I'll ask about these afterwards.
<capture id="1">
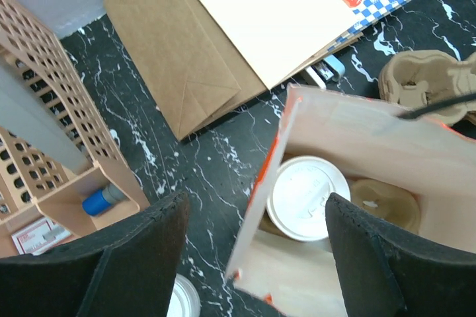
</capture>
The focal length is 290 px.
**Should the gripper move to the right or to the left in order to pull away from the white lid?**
left

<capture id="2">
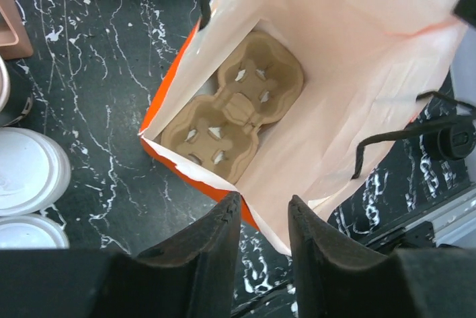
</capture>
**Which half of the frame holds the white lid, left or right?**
left

